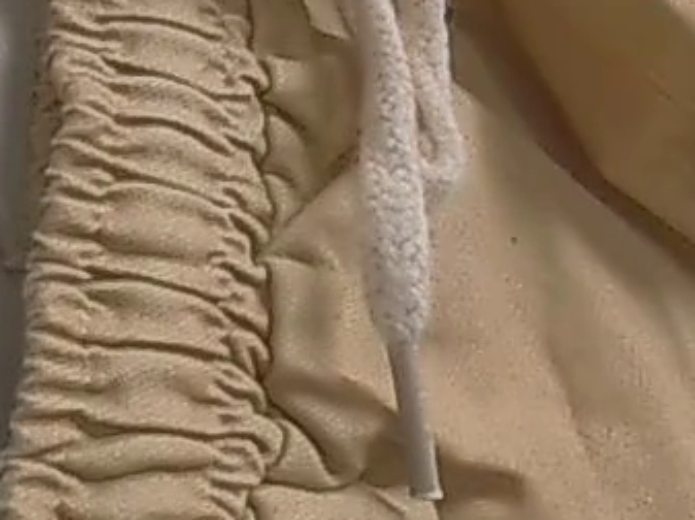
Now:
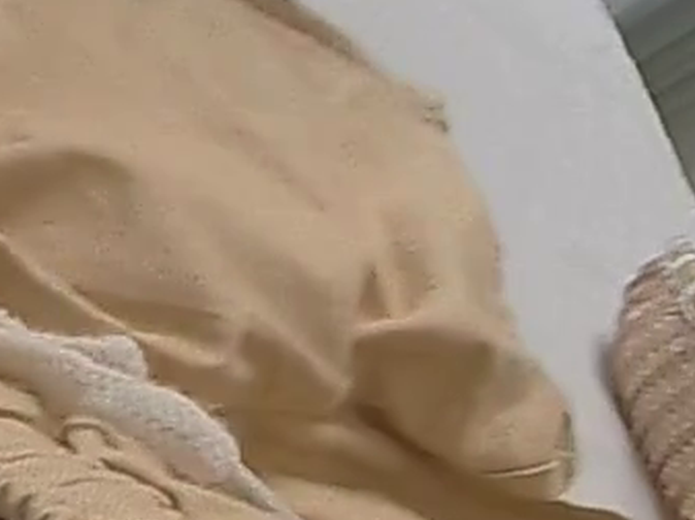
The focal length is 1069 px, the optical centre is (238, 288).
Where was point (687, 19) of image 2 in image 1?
out of view
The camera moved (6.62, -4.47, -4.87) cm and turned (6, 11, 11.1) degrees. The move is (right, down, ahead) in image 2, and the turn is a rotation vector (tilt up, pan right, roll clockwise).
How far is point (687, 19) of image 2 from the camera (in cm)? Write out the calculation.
Same point in image 1: out of view, so can't triangulate
Depth by eye ≈ 185.4 cm
